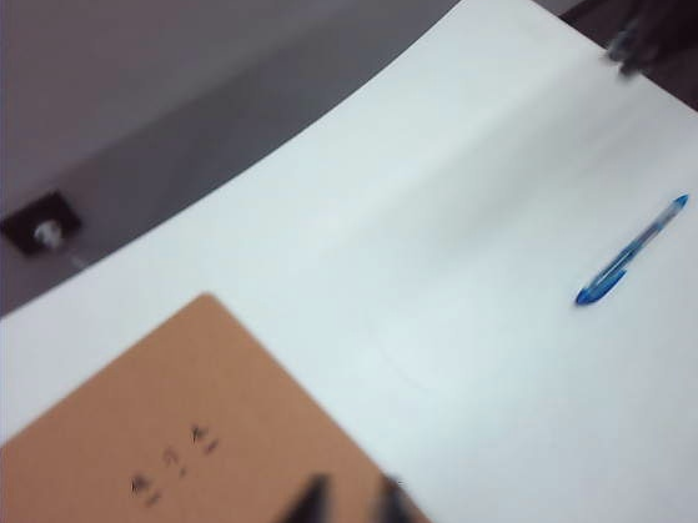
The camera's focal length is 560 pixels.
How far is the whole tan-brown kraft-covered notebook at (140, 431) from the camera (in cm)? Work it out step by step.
Physical size: about 20.4 cm
Edge pixels: (23, 431), (341, 431)
Size in the image = 341 - 23 = 318 px
Distance from the camera = focal length * physical size / size in the image = 560 * 20.4 / 318 = 35.9 cm
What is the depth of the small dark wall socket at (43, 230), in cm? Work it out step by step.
Physical size: about 7.3 cm
Edge pixels: (27, 206), (55, 248)
Size in the image = sqrt((55 - 27)^2 + (248 - 206)^2) = 50 px
Distance from the camera = focal length * physical size / size in the image = 560 * 7.3 / 50 = 81.8 cm
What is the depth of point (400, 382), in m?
0.40
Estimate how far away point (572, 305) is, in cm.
43.7
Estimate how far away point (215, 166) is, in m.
0.99
